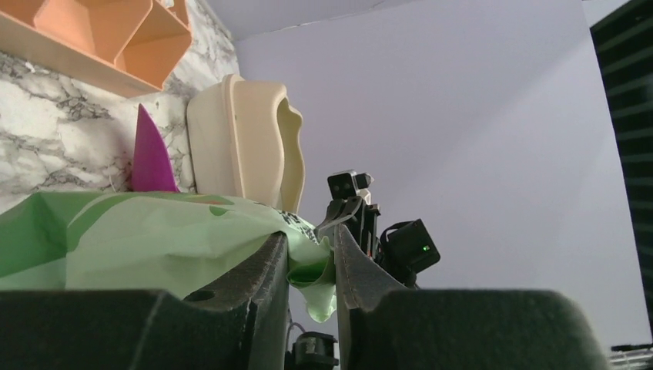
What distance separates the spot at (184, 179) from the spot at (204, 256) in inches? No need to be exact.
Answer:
About 15in
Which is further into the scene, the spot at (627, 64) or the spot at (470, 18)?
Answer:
The spot at (627, 64)
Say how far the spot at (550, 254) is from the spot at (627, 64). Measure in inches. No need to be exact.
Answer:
About 74in
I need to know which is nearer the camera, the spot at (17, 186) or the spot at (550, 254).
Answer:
The spot at (17, 186)
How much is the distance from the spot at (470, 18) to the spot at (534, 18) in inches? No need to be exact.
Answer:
About 6in
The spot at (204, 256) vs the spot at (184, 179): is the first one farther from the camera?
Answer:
No
